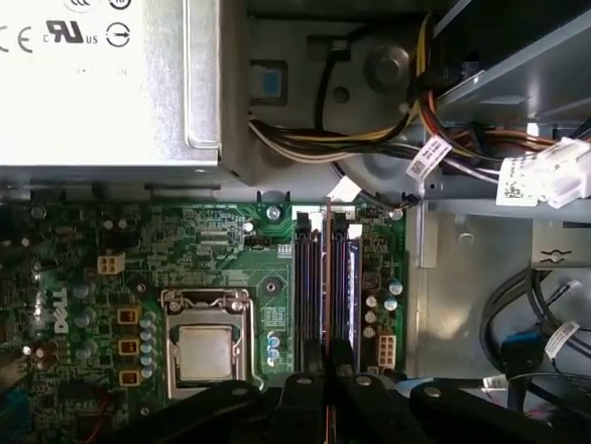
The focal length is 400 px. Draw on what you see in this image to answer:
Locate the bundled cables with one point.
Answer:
[304,142]

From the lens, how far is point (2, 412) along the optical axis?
213 mm

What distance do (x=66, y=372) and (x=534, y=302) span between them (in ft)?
0.919

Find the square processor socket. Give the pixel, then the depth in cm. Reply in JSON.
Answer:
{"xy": [204, 347], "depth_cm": 22.9}

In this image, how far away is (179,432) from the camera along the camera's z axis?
0.284 feet

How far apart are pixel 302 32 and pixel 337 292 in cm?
15.2

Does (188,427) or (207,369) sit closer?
(188,427)

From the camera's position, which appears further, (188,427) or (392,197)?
(392,197)

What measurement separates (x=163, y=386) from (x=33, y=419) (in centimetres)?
7.9

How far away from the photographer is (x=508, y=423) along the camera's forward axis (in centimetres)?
8.8

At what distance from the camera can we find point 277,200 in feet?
0.788

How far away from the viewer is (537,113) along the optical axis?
0.667 ft

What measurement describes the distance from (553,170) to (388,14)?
0.147 metres

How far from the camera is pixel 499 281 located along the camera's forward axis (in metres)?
0.262

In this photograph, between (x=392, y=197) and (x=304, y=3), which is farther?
(x=392, y=197)

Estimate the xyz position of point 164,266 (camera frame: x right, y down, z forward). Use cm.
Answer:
(-7.6, 2.6, 23.0)

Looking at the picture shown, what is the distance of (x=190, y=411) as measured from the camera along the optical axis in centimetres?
9.4

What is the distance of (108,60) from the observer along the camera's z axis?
8.5 cm

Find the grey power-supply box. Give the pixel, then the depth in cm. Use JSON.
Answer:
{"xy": [82, 85], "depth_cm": 8.5}

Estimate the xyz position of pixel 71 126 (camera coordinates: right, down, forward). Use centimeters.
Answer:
(-4.8, -2.0, 8.5)
